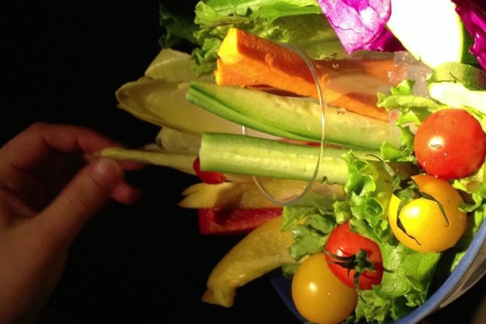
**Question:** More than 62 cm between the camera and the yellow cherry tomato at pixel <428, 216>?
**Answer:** Nope

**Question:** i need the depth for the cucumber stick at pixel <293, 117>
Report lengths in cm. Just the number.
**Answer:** 47.2

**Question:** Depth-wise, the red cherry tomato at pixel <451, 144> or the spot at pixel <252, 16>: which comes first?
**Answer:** red cherry tomato at pixel <451, 144>

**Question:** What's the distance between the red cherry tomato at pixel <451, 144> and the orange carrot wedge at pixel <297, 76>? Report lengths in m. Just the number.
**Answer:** 0.083

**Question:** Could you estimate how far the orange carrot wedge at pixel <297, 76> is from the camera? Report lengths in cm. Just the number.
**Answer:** 46.6

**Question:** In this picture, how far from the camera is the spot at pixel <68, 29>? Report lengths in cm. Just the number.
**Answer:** 62.2

